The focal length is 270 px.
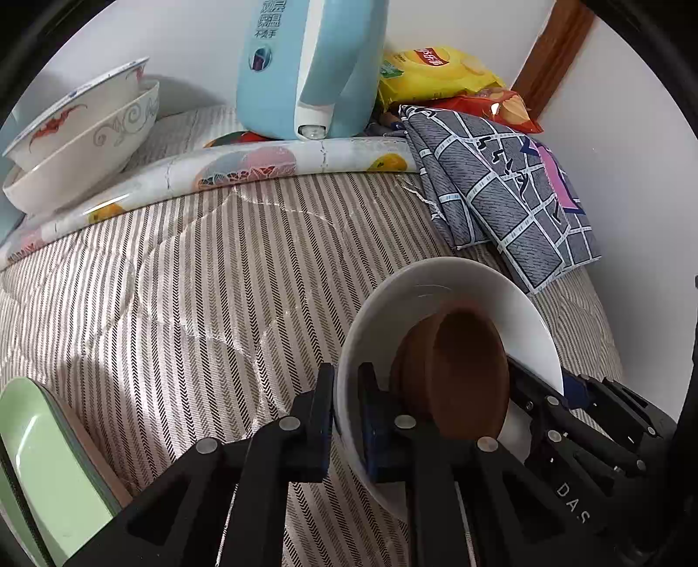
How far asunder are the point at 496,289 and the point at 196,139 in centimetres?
29.5

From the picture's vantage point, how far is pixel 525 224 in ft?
0.511

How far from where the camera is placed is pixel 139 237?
0.151 metres

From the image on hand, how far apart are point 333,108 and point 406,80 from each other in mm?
121

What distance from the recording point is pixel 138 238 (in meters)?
0.150

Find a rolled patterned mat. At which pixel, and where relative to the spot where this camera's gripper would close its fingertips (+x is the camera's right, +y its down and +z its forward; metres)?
(244, 168), offset (-0.075, -0.136, 0.042)

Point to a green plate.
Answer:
(39, 475)

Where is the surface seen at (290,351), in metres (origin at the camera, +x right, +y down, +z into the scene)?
(-0.030, 0.026, 0.145)

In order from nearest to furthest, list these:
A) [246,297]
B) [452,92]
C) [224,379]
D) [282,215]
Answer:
[224,379]
[246,297]
[282,215]
[452,92]

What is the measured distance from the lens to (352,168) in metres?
0.207

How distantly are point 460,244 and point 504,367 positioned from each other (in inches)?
4.35

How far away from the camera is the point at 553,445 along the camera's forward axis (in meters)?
0.066

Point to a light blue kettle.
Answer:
(305, 65)

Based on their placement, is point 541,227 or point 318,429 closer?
point 318,429

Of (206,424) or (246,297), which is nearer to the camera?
(206,424)

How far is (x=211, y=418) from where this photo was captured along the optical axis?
120 mm

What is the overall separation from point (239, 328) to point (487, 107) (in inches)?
13.84

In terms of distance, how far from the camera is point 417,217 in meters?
0.213

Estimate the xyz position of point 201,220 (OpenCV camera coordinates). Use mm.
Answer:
(-104, -60, 168)

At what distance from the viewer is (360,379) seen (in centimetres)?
10.0

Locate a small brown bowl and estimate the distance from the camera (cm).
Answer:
[467, 366], 12.5 cm

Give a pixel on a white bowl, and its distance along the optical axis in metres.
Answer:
(440, 288), 0.125 metres
